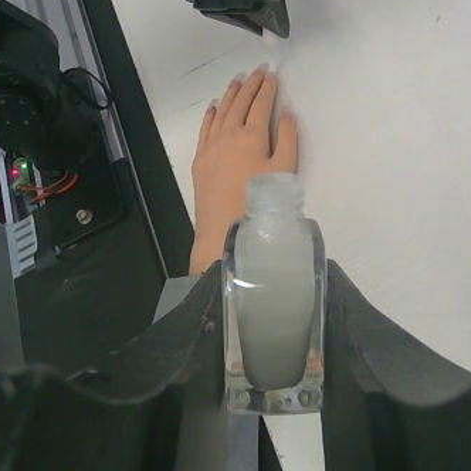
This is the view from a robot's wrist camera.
Before I do anything, I need to know how wide the bottle is. I need it in mm. Leave out the unit.
21
If you measured the bottle with a tape, what would you get along its longest side (mm)? Leave out the unit.
50
What depth does the camera see the bottle at (mm)? Leave out the unit.
113
